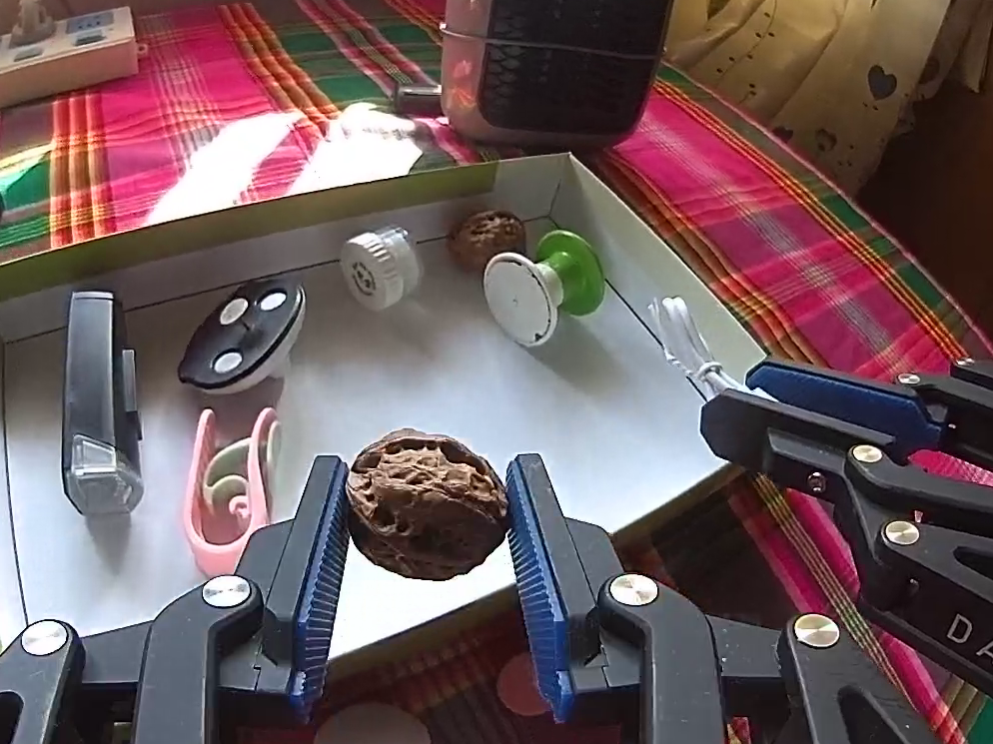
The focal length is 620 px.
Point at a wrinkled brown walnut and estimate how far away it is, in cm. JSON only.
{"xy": [486, 235], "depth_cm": 22.6}
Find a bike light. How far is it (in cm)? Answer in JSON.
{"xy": [98, 407], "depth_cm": 14.8}
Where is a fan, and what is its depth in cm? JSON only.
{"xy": [555, 28], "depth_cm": 26.6}
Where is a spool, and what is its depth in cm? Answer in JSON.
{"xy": [540, 288], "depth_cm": 20.2}
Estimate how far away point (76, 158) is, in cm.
26.4
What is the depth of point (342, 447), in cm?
18.3
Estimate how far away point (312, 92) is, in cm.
33.9
